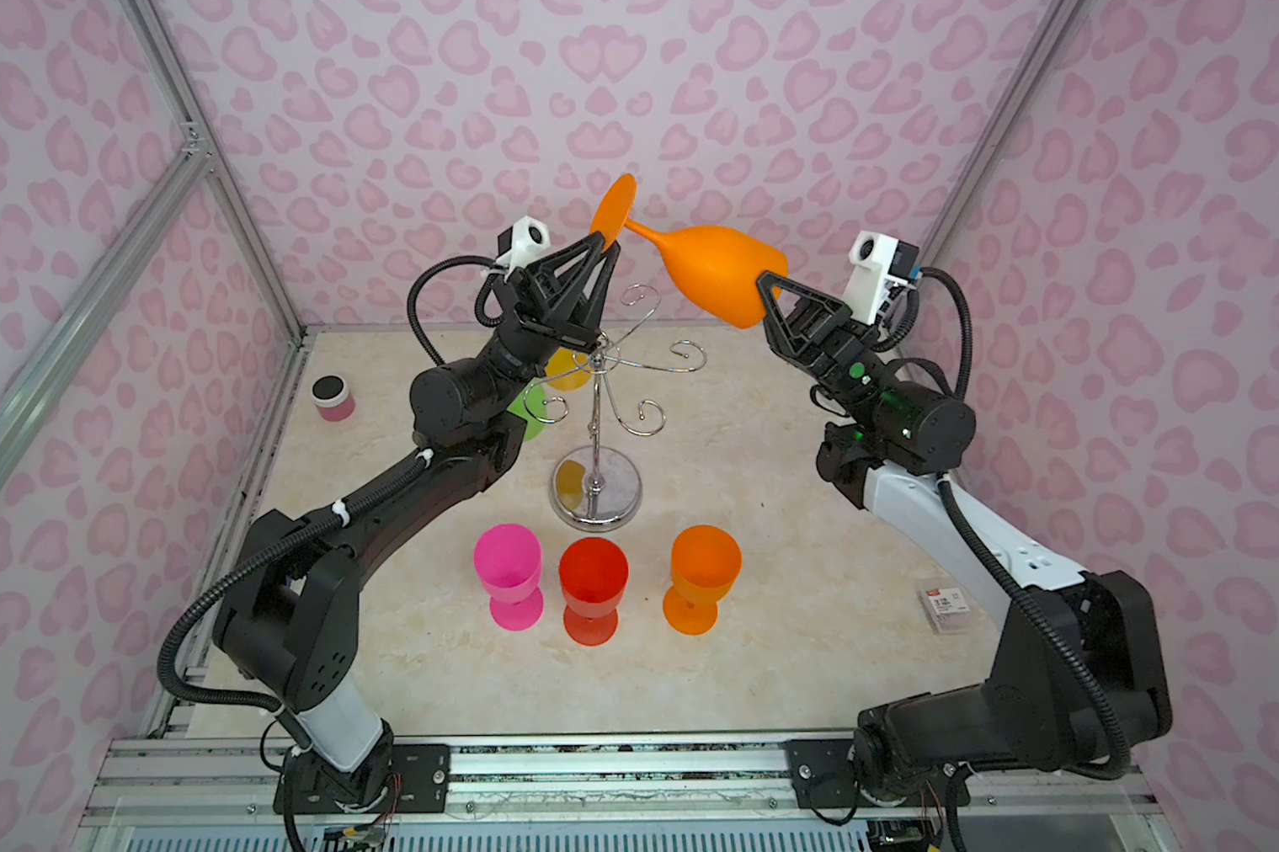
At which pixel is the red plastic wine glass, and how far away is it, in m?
(593, 576), 0.785 m
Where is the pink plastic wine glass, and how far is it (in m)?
(508, 560), 0.793 m
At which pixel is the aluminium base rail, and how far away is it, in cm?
(743, 790), 74.1 cm
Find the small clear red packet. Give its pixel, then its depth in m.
(948, 609), 0.850 m
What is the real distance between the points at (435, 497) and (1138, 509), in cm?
83.6
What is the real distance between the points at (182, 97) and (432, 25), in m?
0.366
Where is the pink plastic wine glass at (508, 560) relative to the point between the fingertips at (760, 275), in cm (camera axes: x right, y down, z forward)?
-24.5, 32.0, 23.0
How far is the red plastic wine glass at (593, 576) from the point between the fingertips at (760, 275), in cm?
42.7
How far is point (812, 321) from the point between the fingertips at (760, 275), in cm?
6.4
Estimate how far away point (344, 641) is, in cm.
47.7
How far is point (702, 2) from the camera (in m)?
0.839
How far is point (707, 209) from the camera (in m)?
1.073
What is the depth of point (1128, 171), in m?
0.771
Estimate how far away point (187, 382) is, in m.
0.940
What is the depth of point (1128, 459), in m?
0.779
